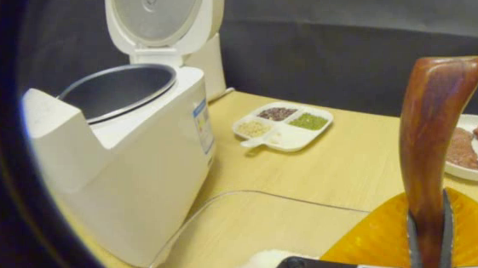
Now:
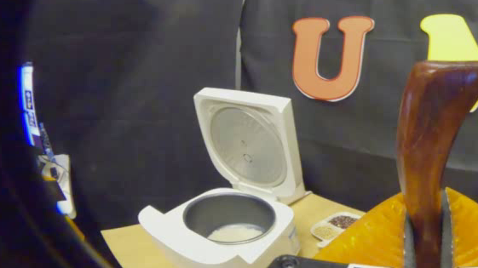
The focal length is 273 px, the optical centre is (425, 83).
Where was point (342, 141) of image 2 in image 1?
[276, 14]
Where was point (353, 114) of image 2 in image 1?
out of view
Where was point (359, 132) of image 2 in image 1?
out of view
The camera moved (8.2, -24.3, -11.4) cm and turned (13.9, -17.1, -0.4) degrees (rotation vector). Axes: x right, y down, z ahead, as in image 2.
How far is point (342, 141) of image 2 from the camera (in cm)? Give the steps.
Match in image 1: (276, 14)
Lens distortion: too large to triangulate
Depth ≈ 80.7 cm
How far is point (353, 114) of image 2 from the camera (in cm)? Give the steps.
Match in image 1: out of view, so can't triangulate
Depth ≈ 80.7 cm
